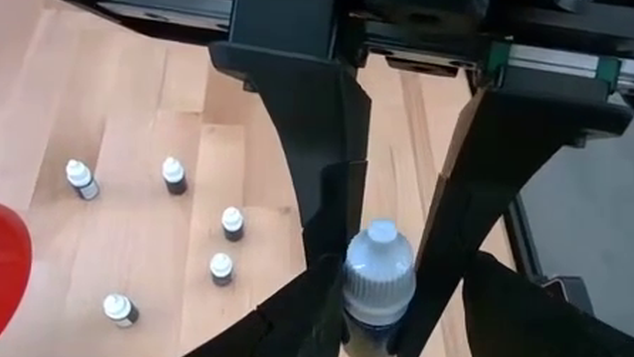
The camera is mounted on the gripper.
(1) How far back from the lens is pixel column 4, row 83?
Solution: around 51.0 centimeters
(2) How far back from the lens is pixel column 404, row 198?
Solution: around 49.3 centimeters
(3) How far back from the lens is pixel column 557, row 293?
Solution: around 40.3 centimeters
(4) How far back from the lens is pixel column 414, row 30?
Solution: around 11.1 centimeters
(5) How far back from the lens is pixel column 630, row 282?
Solution: around 137.9 centimeters
